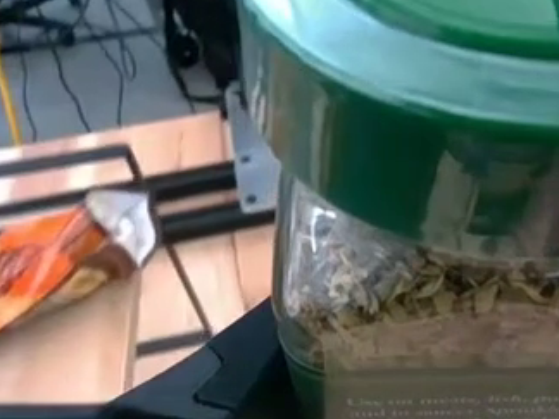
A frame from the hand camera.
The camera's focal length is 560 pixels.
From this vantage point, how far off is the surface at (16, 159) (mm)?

602

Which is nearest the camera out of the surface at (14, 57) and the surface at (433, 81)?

surface at (433, 81)

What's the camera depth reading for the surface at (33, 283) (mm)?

271

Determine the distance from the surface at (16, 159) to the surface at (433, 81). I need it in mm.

618

